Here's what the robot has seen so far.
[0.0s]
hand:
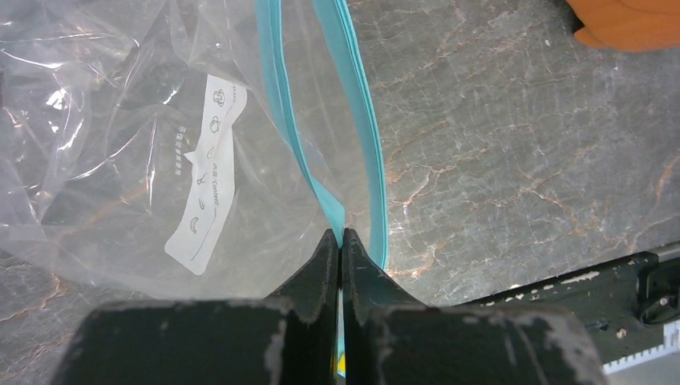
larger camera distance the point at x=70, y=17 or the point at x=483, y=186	the point at x=483, y=186
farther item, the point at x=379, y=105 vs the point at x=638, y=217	the point at x=638, y=217
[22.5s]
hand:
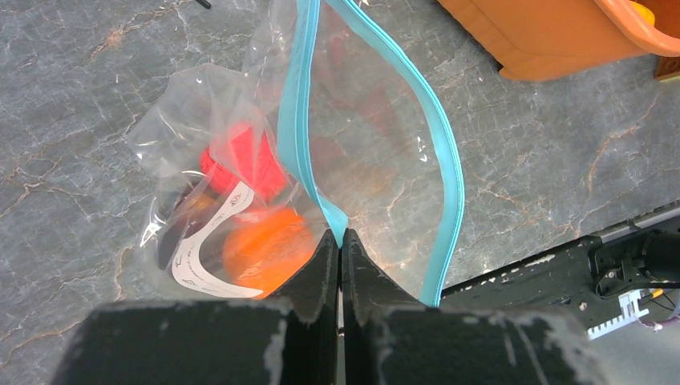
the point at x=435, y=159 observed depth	393 mm
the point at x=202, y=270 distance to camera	328 mm
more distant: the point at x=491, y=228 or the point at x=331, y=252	the point at x=491, y=228
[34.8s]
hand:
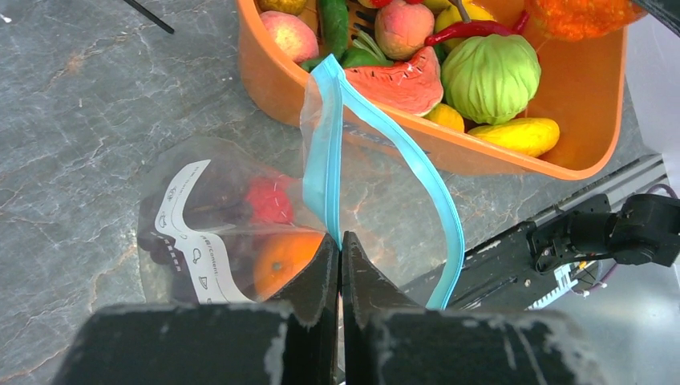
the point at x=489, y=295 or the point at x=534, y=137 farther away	the point at x=489, y=295
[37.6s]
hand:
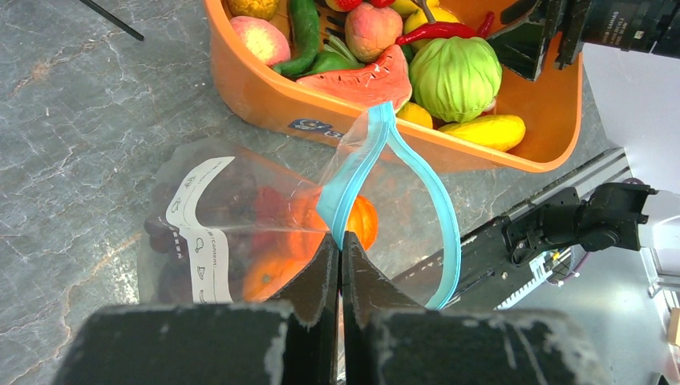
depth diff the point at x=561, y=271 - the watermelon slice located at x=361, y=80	258 mm
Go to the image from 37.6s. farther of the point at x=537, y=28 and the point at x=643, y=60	the point at x=643, y=60
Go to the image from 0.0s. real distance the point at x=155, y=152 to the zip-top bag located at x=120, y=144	23 mm
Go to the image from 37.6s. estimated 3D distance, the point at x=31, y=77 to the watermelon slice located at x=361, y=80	293 mm
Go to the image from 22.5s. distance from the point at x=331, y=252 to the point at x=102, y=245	293 mm
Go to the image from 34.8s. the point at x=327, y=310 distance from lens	70 mm
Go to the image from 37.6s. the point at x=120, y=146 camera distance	326 mm
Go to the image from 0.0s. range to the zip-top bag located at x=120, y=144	245 mm
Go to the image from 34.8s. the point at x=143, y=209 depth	326 mm
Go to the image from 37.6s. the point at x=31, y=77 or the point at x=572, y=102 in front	the point at x=31, y=77
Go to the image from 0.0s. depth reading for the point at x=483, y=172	310 mm
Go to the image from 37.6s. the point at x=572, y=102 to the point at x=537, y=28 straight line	95 mm
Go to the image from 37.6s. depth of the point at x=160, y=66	347 mm
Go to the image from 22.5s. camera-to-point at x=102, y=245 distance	313 mm
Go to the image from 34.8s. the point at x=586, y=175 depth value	330 mm
